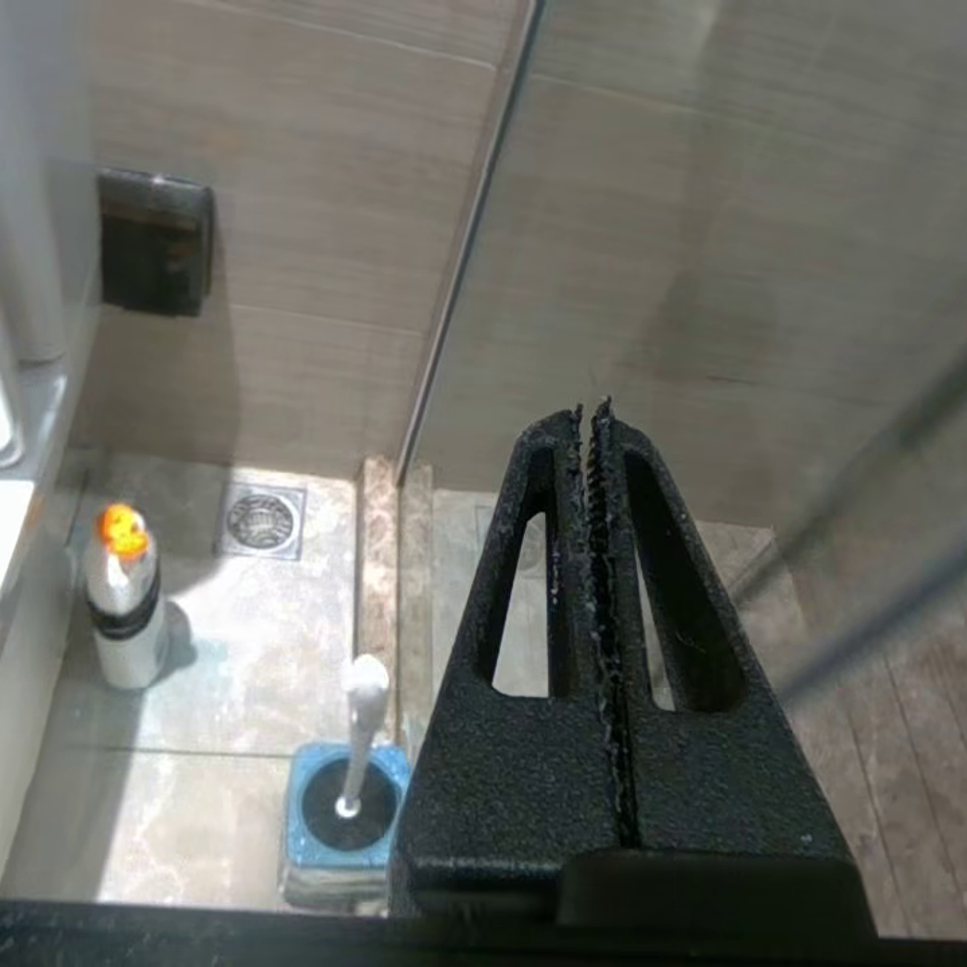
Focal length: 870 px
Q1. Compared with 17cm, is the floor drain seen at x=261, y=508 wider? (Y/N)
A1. N.

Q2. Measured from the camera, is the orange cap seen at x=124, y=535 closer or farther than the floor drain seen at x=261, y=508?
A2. Closer.

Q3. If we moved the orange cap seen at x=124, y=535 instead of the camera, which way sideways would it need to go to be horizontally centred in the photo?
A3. Right.

